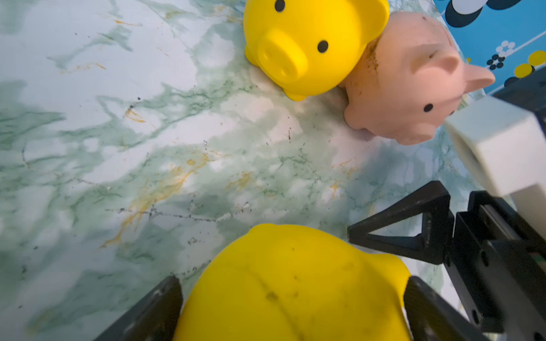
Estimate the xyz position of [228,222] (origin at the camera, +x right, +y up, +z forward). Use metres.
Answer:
(-0.030, -0.033, 0.164)

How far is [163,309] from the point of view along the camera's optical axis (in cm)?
8.9

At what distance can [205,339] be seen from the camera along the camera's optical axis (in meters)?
0.077

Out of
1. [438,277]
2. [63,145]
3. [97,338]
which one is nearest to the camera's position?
[97,338]

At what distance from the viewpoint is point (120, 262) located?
0.439 ft

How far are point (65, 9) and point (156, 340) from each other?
0.197 m

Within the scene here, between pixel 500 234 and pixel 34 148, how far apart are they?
271 millimetres

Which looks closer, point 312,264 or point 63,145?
point 312,264

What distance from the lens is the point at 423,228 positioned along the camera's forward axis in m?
0.178

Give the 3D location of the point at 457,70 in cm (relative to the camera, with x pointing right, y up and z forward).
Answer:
(14.6, 7.4, 16.9)

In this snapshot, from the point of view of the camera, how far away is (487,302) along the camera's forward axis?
13.6 cm

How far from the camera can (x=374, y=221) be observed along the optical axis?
6.97 inches

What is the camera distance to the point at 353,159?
234 millimetres

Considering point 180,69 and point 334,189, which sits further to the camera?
point 334,189

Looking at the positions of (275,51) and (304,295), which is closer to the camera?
(304,295)

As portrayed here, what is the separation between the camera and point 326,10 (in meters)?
0.138

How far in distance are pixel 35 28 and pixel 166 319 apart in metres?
0.180

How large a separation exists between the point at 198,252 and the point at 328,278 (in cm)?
9.3

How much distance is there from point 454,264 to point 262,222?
0.145 metres

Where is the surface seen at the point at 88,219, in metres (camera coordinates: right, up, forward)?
(-0.100, -0.025, 0.133)

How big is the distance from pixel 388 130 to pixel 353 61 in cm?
7.6

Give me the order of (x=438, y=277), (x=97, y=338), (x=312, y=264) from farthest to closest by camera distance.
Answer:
(x=438, y=277), (x=312, y=264), (x=97, y=338)

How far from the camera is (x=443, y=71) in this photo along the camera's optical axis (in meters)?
0.167
